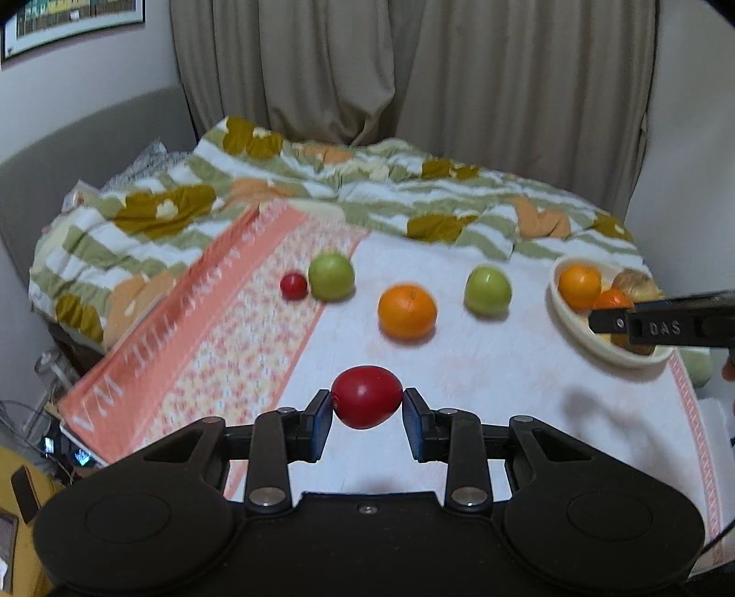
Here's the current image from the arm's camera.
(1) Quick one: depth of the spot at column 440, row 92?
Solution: 1206 mm.
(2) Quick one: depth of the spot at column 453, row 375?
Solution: 317 mm.
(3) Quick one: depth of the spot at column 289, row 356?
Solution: 330 mm.
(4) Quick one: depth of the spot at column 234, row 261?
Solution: 441 mm.
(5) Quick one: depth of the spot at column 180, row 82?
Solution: 1231 mm.
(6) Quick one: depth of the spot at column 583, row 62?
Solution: 893 mm.
